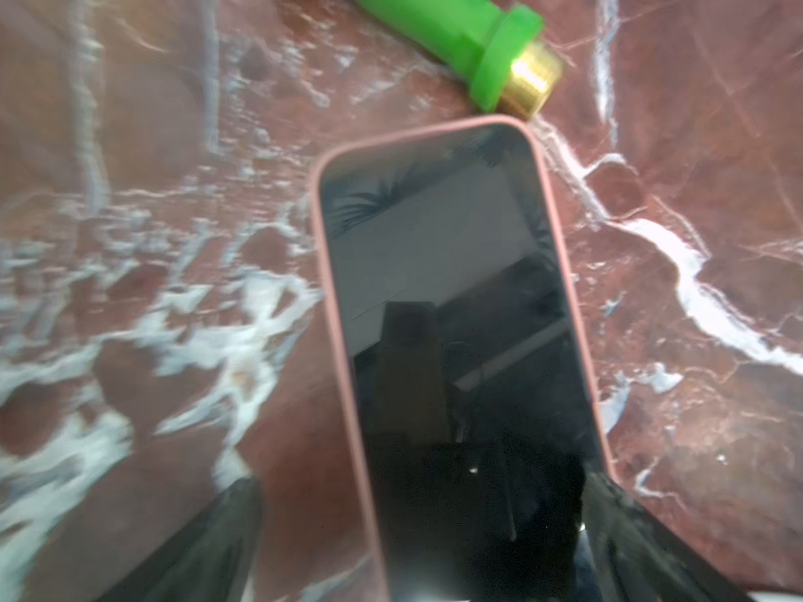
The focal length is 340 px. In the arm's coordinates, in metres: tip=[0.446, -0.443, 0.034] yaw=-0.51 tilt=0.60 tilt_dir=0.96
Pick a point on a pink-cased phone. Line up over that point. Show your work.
Pink-cased phone: at (356, 448)
Going straight down, the gripper lands at: (419, 481)
Offset right in the picture ≈ -0.020 m
Offset up in the picture ≈ 0.007 m
Picture right, in the arm's axes = (cos(yaw), sin(yaw)) = (cos(-0.51), sin(-0.51)) = (0.873, -0.488)
Picture up, in the arm's axes = (-sin(yaw), cos(yaw)) = (0.488, 0.873)
Move = offset right × picture right + offset up × picture up = -0.020 × (0.873, -0.488) + 0.007 × (0.488, 0.873) = (-0.014, 0.016) m
Goal = tip + move = (0.446, -0.443) + (-0.014, 0.016) = (0.432, -0.427) m
Length of the move = √((-0.014)² + 0.016²) = 0.021 m
Lined up already (within 0.02 m)? 0.021 ≥ 0.02, so no
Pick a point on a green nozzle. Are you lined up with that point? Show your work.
Green nozzle: at (483, 38)
Going straight down, the gripper lands at: (419, 481)
Offset right in the picture ≈ 0.018 m
Offset up in the picture ≈ 0.122 m
Picture right, in the arm's axes = (cos(yaw), sin(yaw)) = (cos(-0.51), sin(-0.51)) = (0.873, -0.488)
Picture up, in the arm's axes = (-sin(yaw), cos(yaw)) = (0.488, 0.873)
Move = offset right × picture right + offset up × picture up = 0.018 × (0.873, -0.488) + 0.122 × (0.488, 0.873) = (0.075, 0.098) m
Goal = tip + move = (0.446, -0.443) + (0.075, 0.098) = (0.521, -0.345) m
Length of the move = √(0.075² + 0.098²) = 0.123 m
Lined up (within 0.02 m)? 0.123 ≥ 0.02, so no
